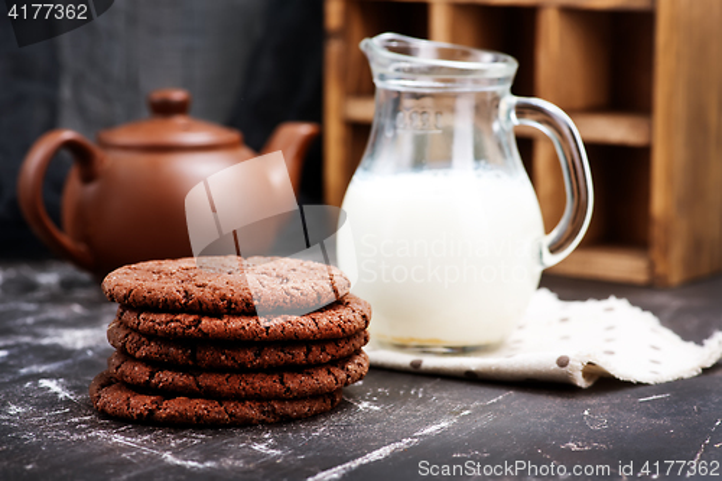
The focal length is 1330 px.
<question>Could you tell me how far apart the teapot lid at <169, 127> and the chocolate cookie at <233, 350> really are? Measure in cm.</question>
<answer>25.1</answer>
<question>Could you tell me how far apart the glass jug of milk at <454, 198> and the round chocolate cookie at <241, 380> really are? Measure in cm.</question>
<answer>11.6</answer>
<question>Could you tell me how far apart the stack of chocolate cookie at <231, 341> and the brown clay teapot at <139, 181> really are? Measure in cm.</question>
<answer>22.3</answer>
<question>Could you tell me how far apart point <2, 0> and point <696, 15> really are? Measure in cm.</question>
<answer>40.1</answer>
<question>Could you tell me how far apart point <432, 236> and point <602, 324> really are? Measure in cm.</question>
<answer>10.2</answer>
